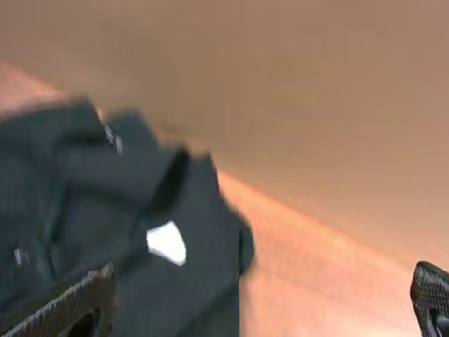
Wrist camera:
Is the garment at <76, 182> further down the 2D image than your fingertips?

No.

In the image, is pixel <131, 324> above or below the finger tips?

Below.

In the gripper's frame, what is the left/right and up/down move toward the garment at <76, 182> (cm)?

Left: 14.1 cm, then down: 3.4 cm.

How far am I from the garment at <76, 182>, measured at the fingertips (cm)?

About 19.2 cm.

